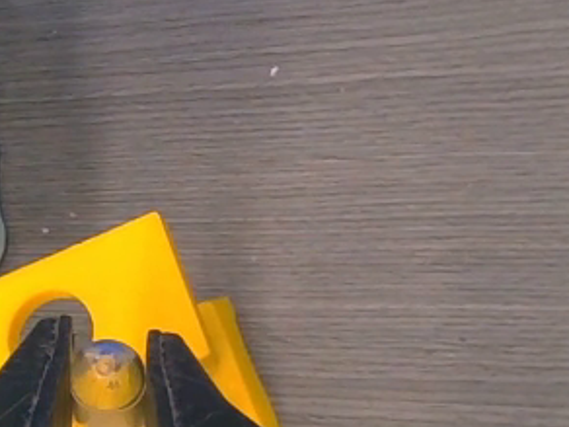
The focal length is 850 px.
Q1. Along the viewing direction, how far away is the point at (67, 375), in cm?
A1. approximately 12.0 cm

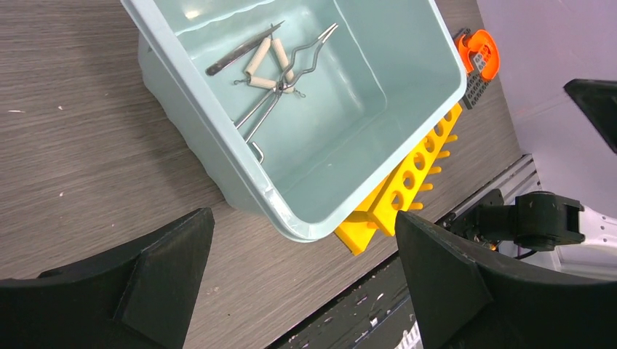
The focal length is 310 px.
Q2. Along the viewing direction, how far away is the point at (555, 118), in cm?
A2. approximately 68.7 cm

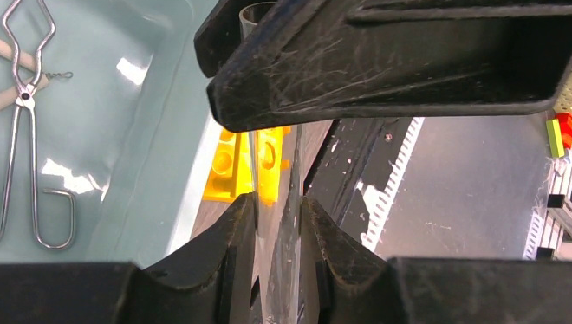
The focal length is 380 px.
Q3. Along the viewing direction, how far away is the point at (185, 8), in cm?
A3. approximately 32.8 cm

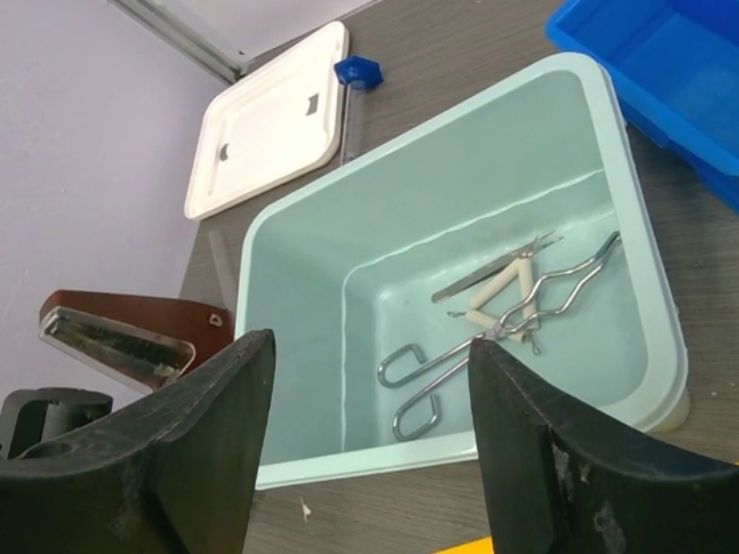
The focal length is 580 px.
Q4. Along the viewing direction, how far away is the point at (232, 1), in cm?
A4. approximately 82.8 cm

